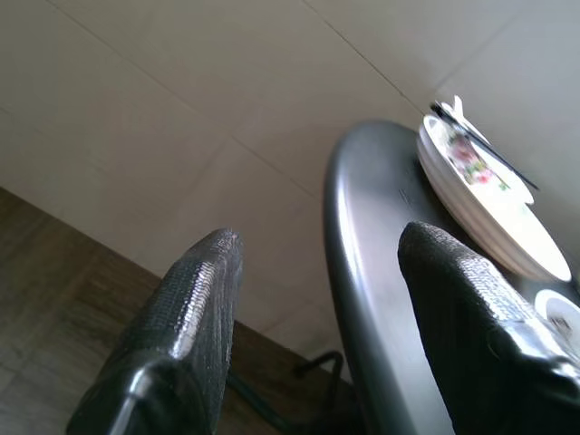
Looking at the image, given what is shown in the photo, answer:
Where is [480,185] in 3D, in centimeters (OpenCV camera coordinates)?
(18.1, -2.6, 34.9)

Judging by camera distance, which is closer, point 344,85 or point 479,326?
point 479,326

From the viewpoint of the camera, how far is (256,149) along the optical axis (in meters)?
0.645

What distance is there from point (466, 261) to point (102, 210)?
33.79 inches

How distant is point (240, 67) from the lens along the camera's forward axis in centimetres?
55.9

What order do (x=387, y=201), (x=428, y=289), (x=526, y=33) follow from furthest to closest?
(x=526, y=33), (x=387, y=201), (x=428, y=289)

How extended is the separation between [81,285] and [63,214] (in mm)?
167

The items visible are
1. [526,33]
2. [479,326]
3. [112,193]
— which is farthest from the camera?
[112,193]

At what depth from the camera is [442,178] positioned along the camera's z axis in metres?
0.347

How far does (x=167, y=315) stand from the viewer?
0.061m

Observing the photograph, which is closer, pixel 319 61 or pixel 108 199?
pixel 319 61

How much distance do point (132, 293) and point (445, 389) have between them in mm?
872

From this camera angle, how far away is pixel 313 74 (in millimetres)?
553

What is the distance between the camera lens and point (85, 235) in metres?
0.851

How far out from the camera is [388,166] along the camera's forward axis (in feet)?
1.130

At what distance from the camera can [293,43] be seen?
53.1cm

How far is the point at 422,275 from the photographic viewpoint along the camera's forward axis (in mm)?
86

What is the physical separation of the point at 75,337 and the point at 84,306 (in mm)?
65

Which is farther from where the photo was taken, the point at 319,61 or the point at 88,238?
the point at 88,238

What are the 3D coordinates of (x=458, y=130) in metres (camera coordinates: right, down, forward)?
(0.162, -0.079, 0.355)

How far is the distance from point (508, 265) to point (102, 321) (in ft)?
2.520

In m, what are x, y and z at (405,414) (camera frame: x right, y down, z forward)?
(0.052, 0.091, 0.165)
